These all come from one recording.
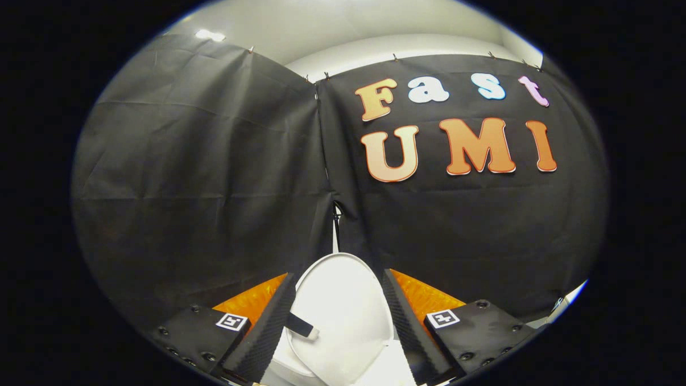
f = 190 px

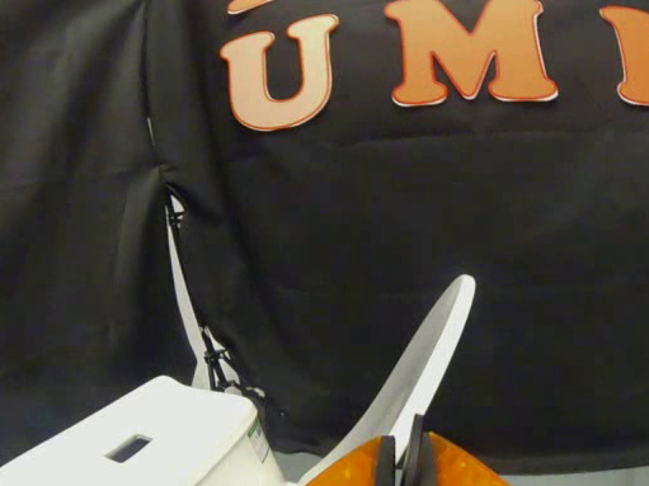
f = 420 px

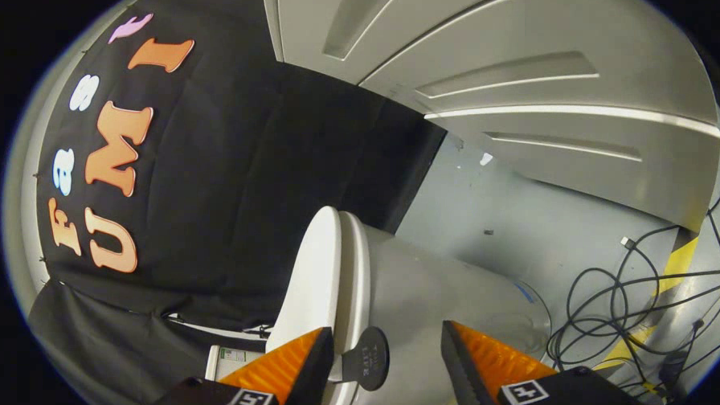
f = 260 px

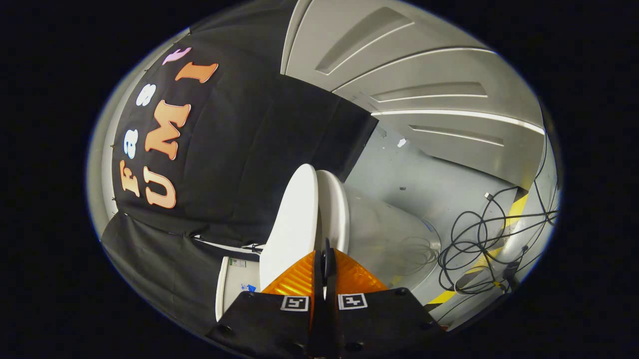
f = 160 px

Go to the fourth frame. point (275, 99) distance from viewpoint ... 79.5 cm
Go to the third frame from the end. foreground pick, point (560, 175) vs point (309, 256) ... point (560, 175)
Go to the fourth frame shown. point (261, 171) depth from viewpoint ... 104.2 cm
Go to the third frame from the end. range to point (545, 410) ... 97.5 cm
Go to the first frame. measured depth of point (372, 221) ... 117.7 cm
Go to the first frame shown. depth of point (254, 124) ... 85.2 cm
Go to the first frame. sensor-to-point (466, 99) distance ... 76.6 cm
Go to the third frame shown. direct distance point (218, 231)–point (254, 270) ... 31.3 cm
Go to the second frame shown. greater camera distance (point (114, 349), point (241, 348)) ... point (241, 348)
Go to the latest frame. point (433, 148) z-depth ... 40.5 cm
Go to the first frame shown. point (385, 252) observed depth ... 113.0 cm
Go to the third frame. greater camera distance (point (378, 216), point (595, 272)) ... point (378, 216)
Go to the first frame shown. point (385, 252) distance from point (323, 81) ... 166.0 cm
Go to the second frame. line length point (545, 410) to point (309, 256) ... 85.2 cm
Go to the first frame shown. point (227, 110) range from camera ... 70.8 cm
